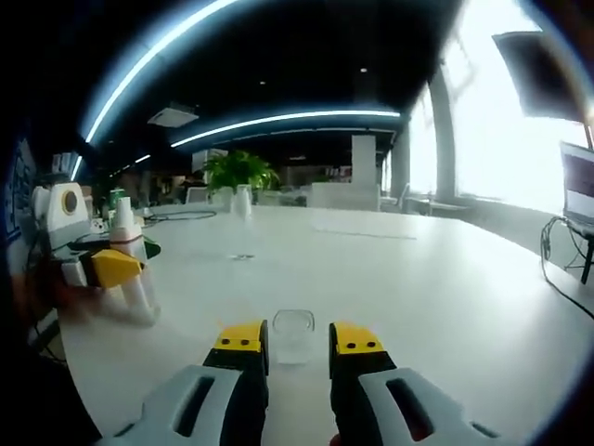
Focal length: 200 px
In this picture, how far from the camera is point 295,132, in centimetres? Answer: 468.7 centimetres
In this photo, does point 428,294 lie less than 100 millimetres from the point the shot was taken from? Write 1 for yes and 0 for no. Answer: 0
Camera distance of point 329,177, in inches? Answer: 199.0 inches
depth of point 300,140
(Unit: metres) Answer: 4.908 metres
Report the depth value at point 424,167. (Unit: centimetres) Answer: 263.6 centimetres
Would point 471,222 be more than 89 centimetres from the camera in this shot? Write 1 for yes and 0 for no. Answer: 1
